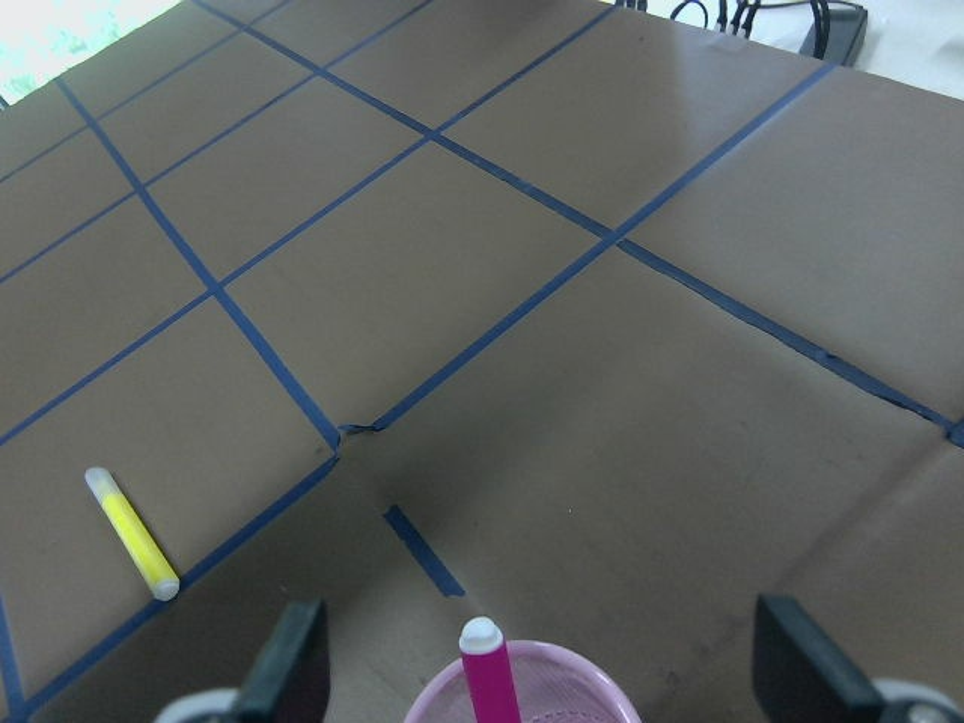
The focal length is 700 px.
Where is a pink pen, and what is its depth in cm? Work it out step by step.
Position in the image: (484, 648)
Opposite edges: (466, 676), (509, 667)
Size in pixels = √((509 − 466)² + (676 − 667)²) = 44 px
True size ≈ 1.5 cm
Depth = focal length × true size ÷ size in pixels = 700 × 1.5 ÷ 44 = 23.9 cm
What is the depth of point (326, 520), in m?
0.422
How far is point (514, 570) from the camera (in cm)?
36.9
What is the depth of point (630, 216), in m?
0.506
